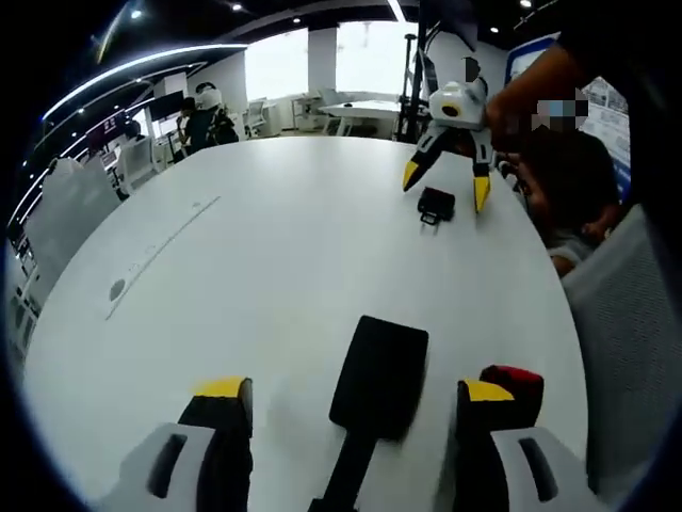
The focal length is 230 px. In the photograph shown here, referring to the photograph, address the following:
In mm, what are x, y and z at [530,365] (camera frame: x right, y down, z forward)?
(160, 84, 143)

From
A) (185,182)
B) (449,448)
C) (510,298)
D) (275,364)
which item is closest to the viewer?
(449,448)

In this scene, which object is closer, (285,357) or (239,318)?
(285,357)

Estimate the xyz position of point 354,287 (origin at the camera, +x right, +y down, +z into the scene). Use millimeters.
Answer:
(2, 14, 206)

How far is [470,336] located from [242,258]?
242mm

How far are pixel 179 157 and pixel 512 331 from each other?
11.471 ft

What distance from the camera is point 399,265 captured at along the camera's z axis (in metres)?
0.226

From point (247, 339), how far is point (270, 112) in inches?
181.10

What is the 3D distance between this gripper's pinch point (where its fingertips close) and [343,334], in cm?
5.9

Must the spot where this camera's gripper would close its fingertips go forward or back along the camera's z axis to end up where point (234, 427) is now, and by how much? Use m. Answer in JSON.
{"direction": "back", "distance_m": 0.056}

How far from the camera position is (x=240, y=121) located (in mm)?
2824

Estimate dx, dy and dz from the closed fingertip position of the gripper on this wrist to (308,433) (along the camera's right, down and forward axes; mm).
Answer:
(-32, 48, 3)

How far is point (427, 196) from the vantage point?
28.5 centimetres

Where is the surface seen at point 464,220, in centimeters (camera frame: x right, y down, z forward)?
(16.1, -7.4, 29.1)

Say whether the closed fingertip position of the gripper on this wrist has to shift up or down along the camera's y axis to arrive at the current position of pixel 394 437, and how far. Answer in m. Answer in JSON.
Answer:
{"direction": "down", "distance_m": 0.040}

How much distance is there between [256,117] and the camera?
10.596 feet

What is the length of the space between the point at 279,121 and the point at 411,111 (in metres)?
4.073

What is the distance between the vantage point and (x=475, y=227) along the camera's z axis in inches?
11.00

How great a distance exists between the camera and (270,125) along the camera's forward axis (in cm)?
344.6

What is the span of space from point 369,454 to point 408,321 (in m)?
0.111

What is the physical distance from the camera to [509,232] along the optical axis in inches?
11.02

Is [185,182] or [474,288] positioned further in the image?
[185,182]

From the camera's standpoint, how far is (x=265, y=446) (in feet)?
0.357

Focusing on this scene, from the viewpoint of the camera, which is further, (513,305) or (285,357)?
(513,305)

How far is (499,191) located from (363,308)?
1.357 feet

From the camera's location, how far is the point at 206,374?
0.457ft

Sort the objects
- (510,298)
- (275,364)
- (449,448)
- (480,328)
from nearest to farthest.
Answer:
(449,448) → (275,364) → (480,328) → (510,298)
